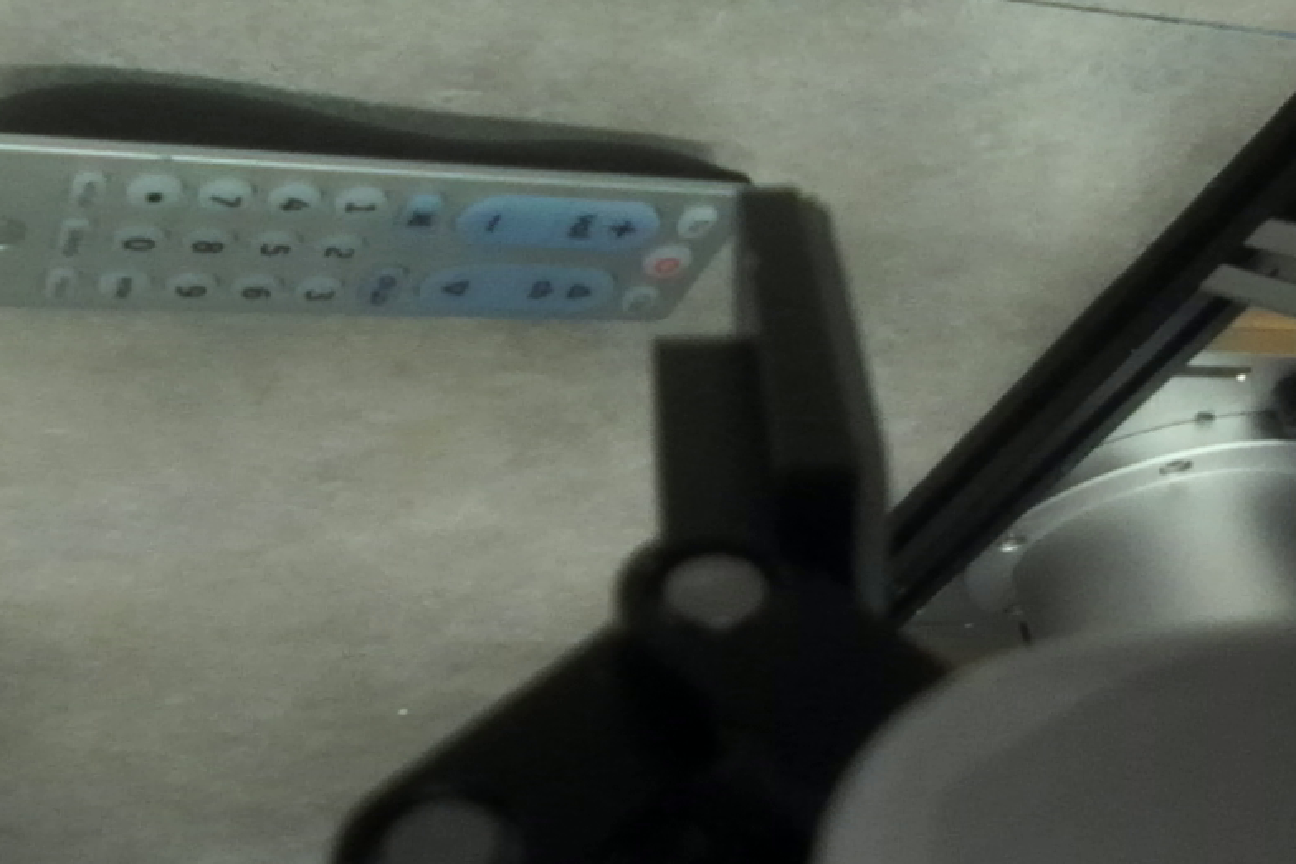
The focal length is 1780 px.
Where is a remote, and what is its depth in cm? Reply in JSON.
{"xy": [129, 195], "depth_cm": 30.3}
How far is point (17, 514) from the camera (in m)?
0.445
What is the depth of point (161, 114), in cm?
31.9
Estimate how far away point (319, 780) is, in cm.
64.9
